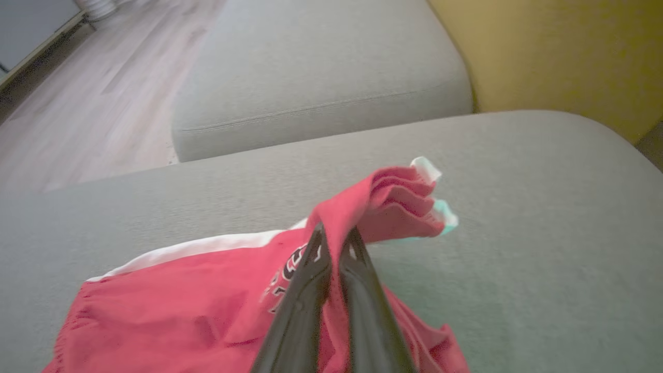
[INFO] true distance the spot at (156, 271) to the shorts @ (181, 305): 2 in
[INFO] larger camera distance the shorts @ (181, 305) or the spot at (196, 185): The spot at (196, 185)
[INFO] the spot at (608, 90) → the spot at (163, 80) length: 66 in
